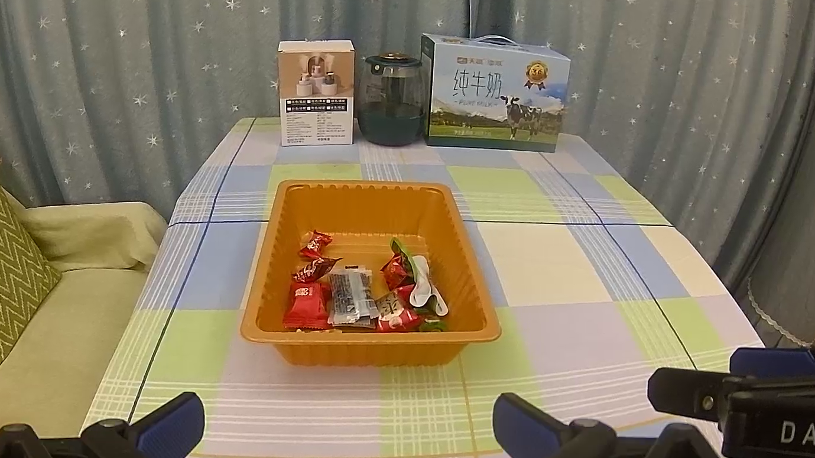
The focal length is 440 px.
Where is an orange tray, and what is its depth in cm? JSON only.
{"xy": [362, 215], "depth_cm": 55.7}
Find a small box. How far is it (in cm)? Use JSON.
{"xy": [317, 71], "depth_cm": 70.5}
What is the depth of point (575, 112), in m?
0.933
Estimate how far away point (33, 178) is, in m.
1.051
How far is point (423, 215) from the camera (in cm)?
55.5
